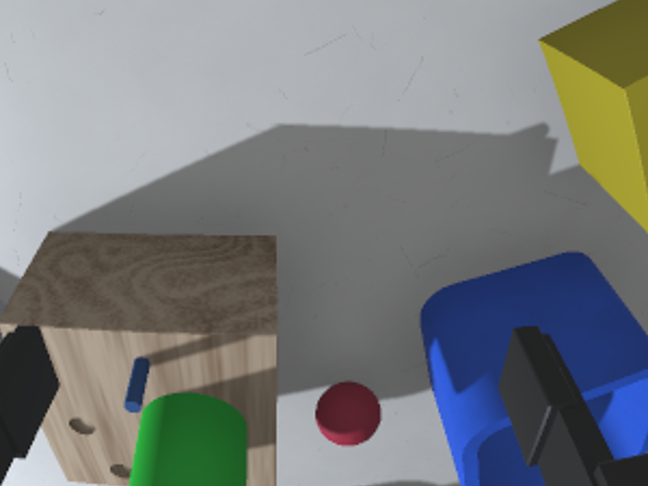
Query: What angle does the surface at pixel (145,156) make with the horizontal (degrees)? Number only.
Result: 0
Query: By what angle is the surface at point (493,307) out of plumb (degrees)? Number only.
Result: 0
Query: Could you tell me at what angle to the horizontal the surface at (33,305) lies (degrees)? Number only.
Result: 90
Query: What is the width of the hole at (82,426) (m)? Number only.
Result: 0.014
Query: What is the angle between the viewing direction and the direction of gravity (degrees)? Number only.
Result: 34
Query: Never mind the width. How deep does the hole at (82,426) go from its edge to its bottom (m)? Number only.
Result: 0.003
